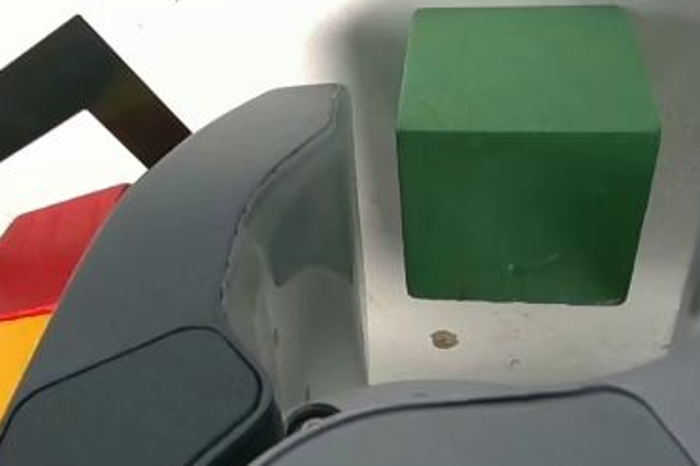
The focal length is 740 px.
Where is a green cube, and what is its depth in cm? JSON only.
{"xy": [529, 129], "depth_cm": 11.2}
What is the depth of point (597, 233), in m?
0.119
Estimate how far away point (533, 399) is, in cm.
6.0
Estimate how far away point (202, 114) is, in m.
0.171
